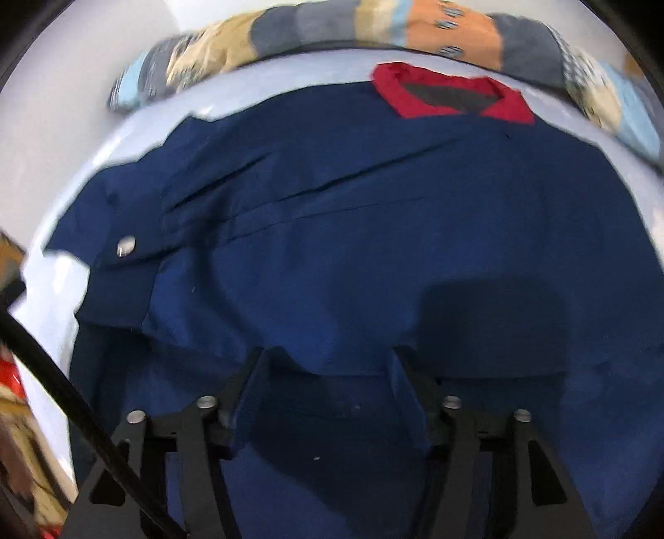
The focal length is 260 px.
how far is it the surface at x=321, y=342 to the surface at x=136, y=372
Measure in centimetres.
Straight line: 12.5 centimetres.
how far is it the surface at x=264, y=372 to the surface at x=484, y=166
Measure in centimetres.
Straight line: 17.1 centimetres.
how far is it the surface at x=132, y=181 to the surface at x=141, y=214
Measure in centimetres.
Straight line: 11.6 centimetres.
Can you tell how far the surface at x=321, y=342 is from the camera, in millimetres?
It's 111 millimetres away.
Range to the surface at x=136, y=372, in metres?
Looks like 0.124 metres.
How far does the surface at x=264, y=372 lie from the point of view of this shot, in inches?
3.9 inches or so.
